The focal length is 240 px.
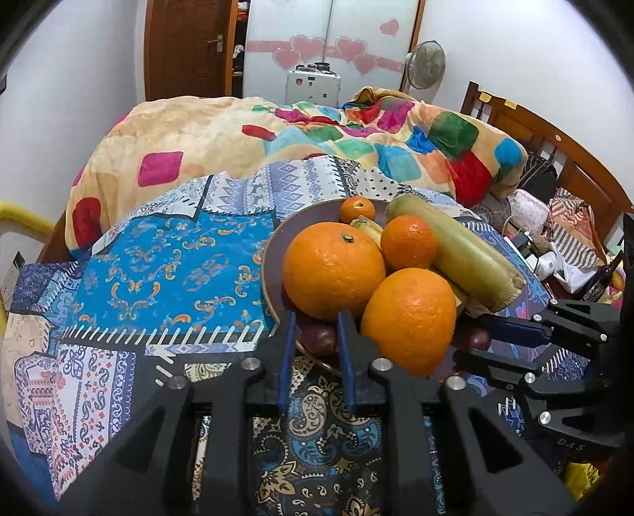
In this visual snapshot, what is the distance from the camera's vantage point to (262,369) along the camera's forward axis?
0.08 metres

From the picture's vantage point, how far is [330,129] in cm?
59.3

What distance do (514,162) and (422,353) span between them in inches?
26.64

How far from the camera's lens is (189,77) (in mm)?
1624

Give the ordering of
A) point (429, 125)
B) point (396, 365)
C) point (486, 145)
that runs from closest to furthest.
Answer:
point (396, 365) < point (486, 145) < point (429, 125)

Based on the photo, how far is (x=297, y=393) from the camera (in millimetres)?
129

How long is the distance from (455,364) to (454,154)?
65.5 cm

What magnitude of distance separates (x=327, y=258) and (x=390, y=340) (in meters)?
0.05

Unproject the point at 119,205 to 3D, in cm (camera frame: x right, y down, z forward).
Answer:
(-39.7, -10.1, 35.8)

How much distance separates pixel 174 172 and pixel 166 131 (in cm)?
17.1

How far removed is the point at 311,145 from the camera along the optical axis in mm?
399

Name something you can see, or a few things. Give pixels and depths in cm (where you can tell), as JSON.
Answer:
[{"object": "brown plate", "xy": [274, 254], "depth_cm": 18.4}, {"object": "wooden headboard", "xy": [555, 147]}, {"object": "colourful blanket", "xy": [317, 135]}, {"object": "green-yellow banana", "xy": [456, 250], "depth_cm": 13.8}, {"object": "blue patterned cloth", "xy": [159, 278], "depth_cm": 17.2}, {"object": "dark purple fruit", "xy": [319, 337], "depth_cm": 12.5}]

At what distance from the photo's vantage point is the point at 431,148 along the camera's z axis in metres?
0.58

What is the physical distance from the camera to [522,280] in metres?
0.11

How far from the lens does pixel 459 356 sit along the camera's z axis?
12.2 centimetres

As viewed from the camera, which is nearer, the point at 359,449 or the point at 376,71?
the point at 359,449

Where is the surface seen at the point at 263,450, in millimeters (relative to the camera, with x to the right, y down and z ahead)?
(-30, 107, 100)

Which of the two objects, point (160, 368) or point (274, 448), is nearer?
point (274, 448)
